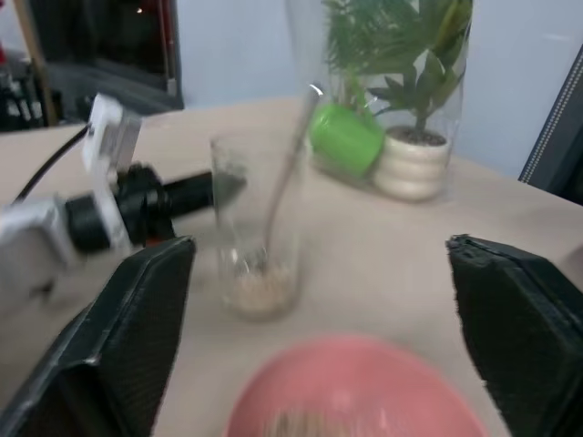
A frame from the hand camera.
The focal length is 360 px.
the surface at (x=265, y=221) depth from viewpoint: 0.25 m
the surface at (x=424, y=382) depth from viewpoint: 0.20 m
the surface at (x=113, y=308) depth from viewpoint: 0.06 m
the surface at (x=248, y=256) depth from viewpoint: 0.27 m
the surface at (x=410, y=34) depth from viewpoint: 0.36 m
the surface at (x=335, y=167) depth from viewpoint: 0.47 m
